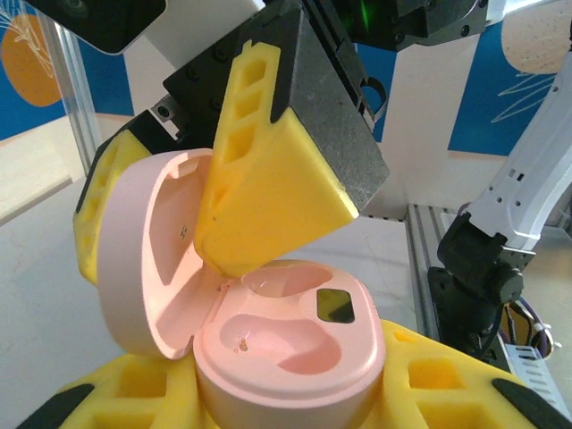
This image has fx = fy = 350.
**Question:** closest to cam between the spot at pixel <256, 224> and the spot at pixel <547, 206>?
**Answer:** That's the spot at pixel <256, 224>.

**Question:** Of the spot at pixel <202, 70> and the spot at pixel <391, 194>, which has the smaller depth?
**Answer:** The spot at pixel <202, 70>.

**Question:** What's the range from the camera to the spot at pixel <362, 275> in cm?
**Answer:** The spot at pixel <362, 275> sits about 54.0 cm away.

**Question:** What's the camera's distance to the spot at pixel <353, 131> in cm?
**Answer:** 10.0 cm from the camera.

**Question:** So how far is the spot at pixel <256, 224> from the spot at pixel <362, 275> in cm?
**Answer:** Straight line: 48.2 cm.

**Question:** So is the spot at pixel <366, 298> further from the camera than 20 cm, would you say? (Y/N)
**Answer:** N

